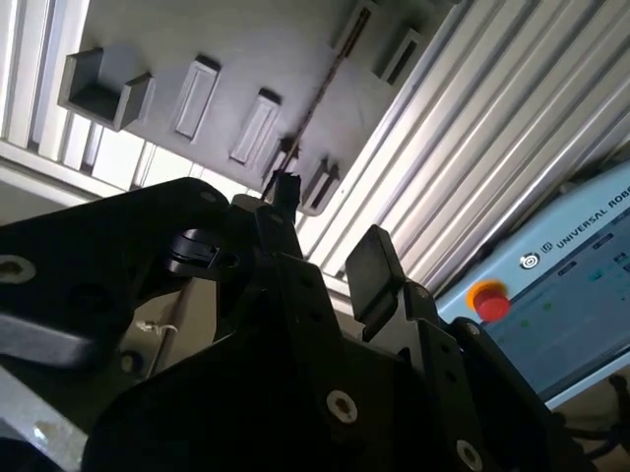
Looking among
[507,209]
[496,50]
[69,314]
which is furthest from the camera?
[507,209]

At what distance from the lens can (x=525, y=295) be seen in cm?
36.2

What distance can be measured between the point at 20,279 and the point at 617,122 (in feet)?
1.286

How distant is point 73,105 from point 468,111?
278 mm

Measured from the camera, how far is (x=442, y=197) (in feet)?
1.111

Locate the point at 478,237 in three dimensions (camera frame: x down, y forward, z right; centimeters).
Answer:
(0.2, 36.1, 15.3)

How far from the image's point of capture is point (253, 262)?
0.332ft

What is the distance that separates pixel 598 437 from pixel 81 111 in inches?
90.70

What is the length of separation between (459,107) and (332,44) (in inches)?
4.32

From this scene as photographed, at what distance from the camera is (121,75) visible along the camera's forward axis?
0.884 ft

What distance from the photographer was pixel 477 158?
0.321 meters

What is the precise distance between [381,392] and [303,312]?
23 millimetres

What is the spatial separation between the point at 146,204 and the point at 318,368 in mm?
54

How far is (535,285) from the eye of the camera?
1.169 ft

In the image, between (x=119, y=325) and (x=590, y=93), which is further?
(x=590, y=93)

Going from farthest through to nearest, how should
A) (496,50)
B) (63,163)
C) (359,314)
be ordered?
(63,163), (496,50), (359,314)

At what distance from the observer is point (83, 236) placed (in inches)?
2.96

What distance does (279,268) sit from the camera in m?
0.088

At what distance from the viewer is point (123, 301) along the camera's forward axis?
0.222 feet

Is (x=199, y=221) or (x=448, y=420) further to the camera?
(x=199, y=221)

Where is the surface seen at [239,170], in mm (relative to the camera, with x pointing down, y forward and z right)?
(-51, 307, -59)

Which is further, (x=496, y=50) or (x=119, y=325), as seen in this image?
(x=496, y=50)

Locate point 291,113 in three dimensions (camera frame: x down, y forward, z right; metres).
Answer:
(-0.090, 0.287, -0.016)
